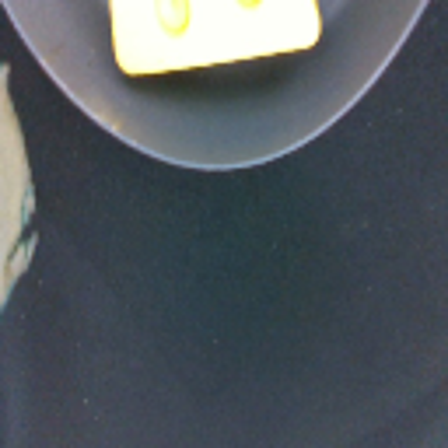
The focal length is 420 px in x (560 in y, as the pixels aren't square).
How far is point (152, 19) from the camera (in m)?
0.106
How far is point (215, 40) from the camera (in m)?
0.108
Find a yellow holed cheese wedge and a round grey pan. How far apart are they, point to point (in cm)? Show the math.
Yellow holed cheese wedge: pixel (215, 33), depth: about 10.8 cm
Round grey pan: pixel (246, 124), depth: about 11.5 cm
Difference in the image plane: about 1.8 cm
Depth difference = 11.5 - 10.8 = 0.7 cm
Total distance = sqrt(difference in the image plane^2 + depth difference^2) = sqrt(1.8^2 + 0.7^2) = 1.9 cm
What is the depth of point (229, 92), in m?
0.116
